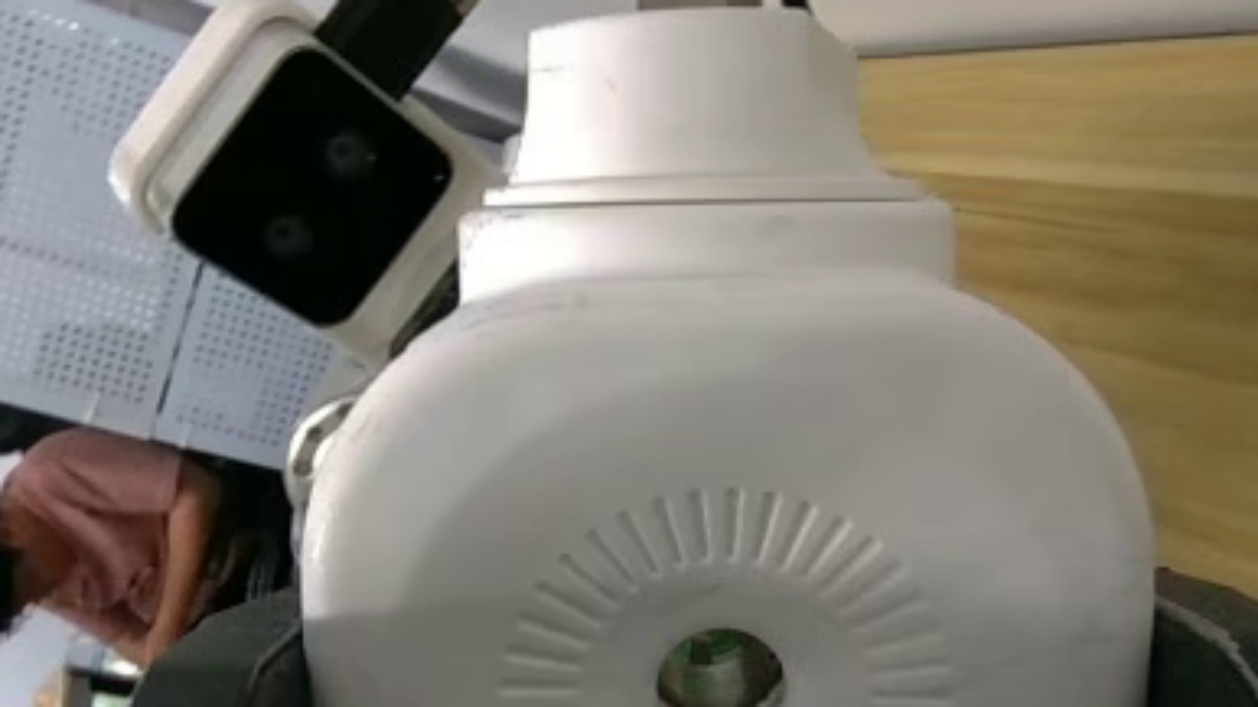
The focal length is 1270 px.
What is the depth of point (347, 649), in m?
0.082
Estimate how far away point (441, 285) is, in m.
0.237
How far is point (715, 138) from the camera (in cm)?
8.7
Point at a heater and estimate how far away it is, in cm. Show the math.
Position in the image: (731, 640)
Edge pixels: (304, 542), (1148, 542)
Span in the image = 1148 - 304 = 844 px
True span ≈ 5.5 cm
Depth = focal length × true span / span in the image = 1270 × 5.5 / 844 = 8.3 cm
